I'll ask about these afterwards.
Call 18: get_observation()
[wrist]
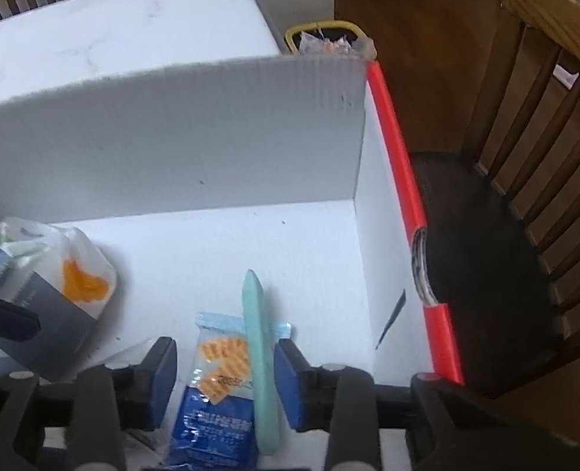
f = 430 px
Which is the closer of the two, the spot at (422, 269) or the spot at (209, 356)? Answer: the spot at (422, 269)
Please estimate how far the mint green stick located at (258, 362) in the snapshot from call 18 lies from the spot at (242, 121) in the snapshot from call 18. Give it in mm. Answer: 123 millimeters
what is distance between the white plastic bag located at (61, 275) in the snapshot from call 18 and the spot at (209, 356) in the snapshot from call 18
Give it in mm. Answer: 89 millimeters
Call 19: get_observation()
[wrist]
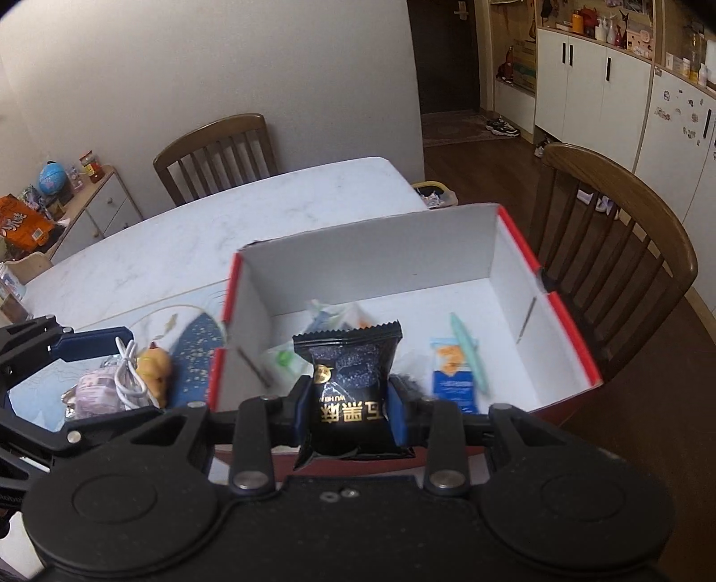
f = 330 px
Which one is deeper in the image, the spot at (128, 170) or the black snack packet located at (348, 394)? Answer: the spot at (128, 170)
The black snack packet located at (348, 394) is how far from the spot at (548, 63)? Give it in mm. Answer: 2498 millimeters
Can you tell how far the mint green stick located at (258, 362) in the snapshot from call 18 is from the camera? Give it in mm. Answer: 205 millimeters
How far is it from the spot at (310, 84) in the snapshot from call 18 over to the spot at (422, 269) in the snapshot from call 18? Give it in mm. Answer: 109 millimeters
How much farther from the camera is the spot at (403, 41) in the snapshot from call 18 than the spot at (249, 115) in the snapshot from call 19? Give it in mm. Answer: 661 millimeters
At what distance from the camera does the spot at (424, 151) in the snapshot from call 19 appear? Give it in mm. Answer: 2191 millimeters
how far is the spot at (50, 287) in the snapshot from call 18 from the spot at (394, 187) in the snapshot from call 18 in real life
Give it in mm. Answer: 173 millimeters
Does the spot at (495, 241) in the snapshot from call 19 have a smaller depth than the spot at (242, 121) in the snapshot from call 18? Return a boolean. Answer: false
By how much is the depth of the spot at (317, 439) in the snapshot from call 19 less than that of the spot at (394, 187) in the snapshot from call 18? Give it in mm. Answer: 34 millimeters
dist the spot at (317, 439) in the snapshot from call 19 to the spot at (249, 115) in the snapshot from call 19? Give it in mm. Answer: 1210 millimeters
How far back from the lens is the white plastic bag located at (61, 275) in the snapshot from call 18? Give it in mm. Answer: 206 millimeters
